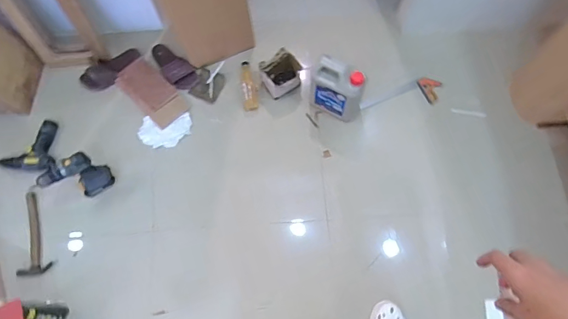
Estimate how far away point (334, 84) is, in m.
1.372
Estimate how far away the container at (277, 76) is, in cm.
151.6
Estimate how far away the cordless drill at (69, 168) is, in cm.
131.2
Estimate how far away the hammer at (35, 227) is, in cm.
137.1
